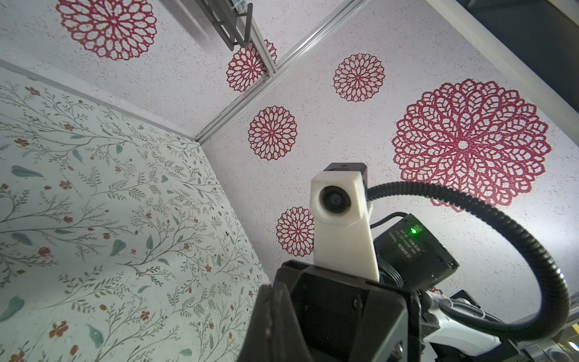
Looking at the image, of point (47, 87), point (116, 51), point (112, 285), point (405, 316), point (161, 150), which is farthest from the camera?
point (161, 150)

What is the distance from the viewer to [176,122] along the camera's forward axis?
761 millimetres

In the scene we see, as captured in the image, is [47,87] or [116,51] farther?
[116,51]

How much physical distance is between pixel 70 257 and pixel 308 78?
797 millimetres

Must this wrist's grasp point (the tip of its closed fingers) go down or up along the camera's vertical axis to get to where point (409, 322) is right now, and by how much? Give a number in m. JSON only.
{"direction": "down", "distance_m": 0.035}

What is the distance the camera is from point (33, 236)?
10.44 inches

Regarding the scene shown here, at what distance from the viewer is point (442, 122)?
2.118 feet

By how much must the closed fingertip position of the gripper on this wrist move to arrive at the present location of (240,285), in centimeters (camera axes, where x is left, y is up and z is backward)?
(8.8, -22.4, -46.7)

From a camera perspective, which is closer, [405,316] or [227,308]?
[405,316]

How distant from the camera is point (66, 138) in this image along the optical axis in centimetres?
37.9

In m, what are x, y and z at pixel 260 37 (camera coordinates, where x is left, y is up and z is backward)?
(0.036, 0.406, -0.619)

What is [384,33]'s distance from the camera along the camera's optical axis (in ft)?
2.312

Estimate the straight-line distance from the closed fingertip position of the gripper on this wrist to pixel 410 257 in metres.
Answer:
0.164

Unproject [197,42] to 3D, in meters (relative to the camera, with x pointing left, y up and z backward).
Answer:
(0.207, 0.357, -0.566)

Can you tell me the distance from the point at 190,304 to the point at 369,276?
381 mm

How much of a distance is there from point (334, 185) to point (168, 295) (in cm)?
38.6

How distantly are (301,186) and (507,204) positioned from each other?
1.993 feet

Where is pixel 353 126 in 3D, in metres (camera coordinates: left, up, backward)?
(-0.290, 0.175, -0.720)

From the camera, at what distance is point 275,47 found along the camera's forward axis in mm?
713

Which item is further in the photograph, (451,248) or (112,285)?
(451,248)

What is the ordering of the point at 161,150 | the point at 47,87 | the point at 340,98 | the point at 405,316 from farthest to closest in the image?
the point at 340,98
the point at 161,150
the point at 47,87
the point at 405,316

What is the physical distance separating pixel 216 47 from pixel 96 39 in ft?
0.941

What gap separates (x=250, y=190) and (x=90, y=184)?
1.687 ft

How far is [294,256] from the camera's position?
75.5 centimetres

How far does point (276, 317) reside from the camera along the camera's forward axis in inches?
2.84

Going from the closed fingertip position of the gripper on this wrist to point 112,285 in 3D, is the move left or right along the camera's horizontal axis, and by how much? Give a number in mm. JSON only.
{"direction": "left", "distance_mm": 243}

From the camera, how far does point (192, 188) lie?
628mm
